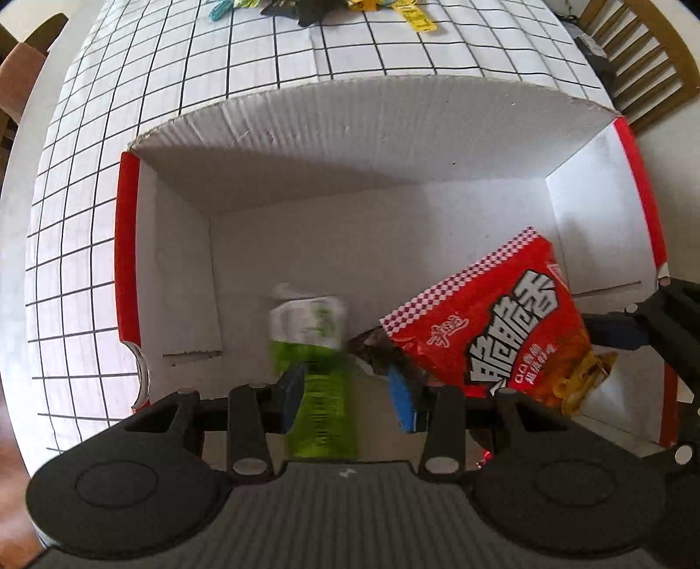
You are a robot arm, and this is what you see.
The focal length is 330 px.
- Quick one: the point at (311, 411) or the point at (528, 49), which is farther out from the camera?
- the point at (528, 49)
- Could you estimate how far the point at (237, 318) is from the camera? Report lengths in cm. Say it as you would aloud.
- twenty-two centimetres
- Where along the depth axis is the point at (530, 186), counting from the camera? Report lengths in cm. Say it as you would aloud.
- twenty-three centimetres
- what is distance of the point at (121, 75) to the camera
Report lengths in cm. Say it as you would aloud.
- twenty-five centimetres
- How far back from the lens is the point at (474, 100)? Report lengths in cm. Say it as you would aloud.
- fourteen centimetres
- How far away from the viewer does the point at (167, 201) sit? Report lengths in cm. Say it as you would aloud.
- sixteen centimetres
